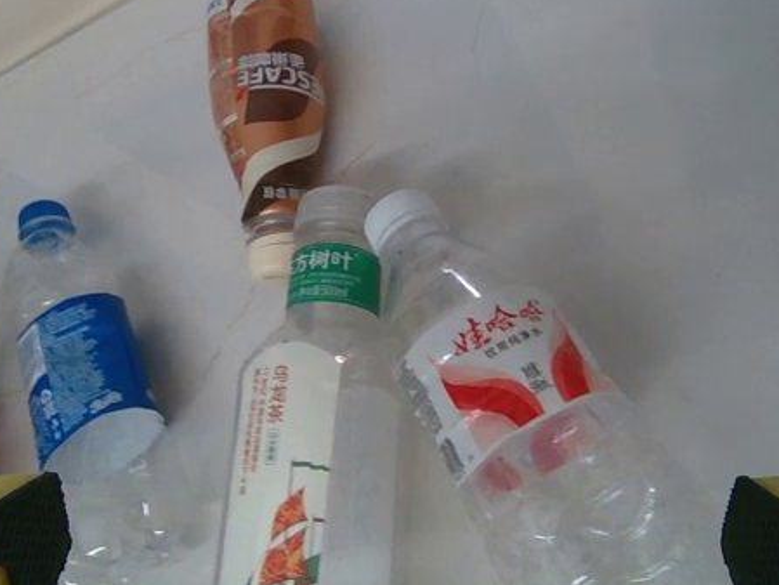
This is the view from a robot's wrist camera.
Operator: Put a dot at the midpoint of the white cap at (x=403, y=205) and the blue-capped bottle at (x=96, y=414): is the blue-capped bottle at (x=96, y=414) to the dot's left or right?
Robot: left
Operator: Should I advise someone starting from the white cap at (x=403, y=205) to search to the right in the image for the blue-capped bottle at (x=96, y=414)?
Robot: no
